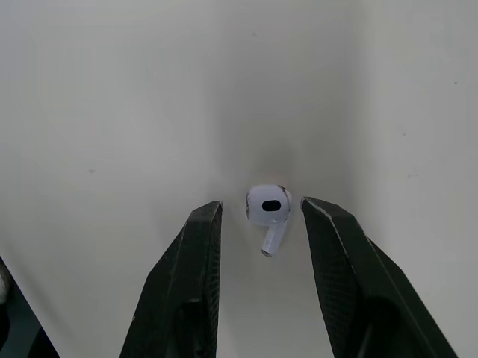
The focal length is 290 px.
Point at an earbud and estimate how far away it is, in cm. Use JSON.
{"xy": [267, 201], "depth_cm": 9.9}
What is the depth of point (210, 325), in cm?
6.7
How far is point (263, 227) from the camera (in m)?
0.107
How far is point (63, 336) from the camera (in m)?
0.136
